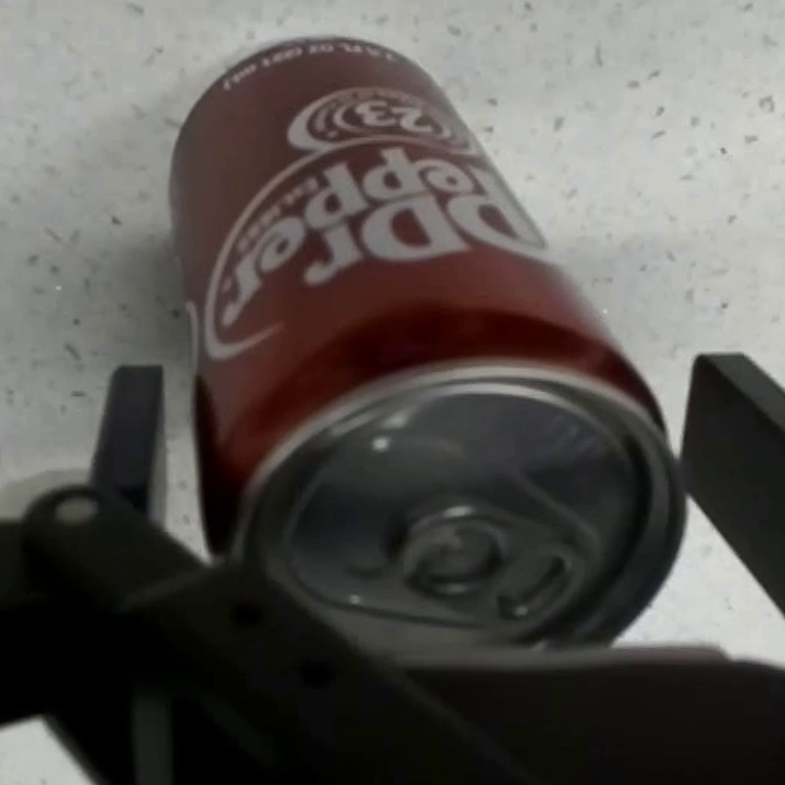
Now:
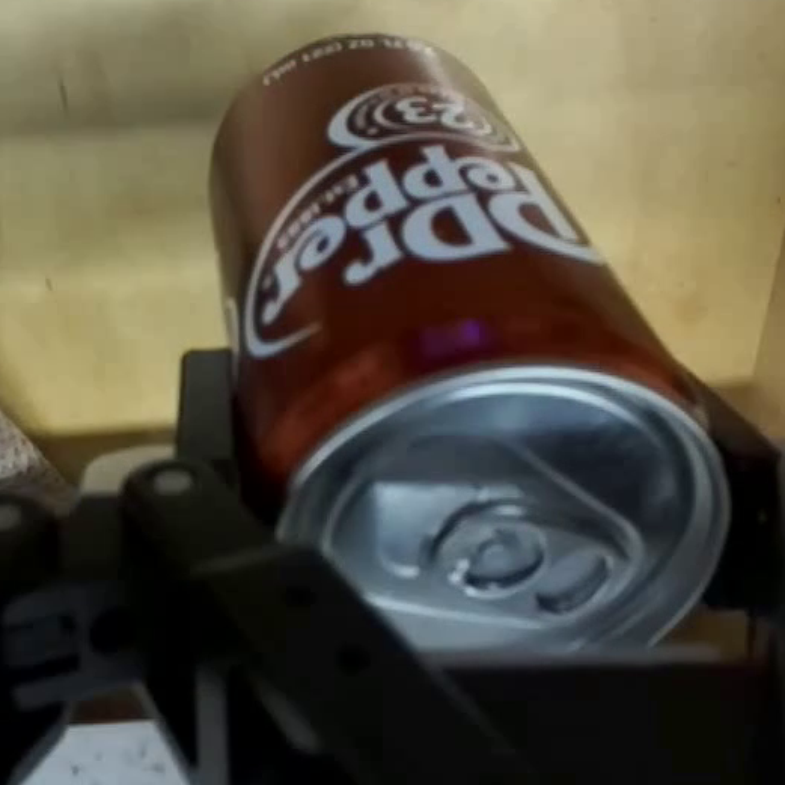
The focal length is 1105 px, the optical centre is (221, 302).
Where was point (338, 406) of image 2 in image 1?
moved
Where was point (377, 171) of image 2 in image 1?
moved
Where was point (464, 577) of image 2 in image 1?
moved
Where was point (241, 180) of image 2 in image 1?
moved
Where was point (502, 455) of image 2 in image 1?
moved
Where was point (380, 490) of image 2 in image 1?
moved
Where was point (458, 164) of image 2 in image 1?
moved
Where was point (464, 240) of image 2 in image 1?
moved
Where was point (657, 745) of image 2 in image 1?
on the gripper
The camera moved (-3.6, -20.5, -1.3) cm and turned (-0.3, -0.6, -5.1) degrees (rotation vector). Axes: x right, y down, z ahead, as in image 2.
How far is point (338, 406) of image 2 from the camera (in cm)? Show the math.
In image 1: it moved, so can't triangulate
Depth ≈ 12.3 cm
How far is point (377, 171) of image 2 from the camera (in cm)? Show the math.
In image 1: it moved, so can't triangulate
Depth ≈ 15.0 cm
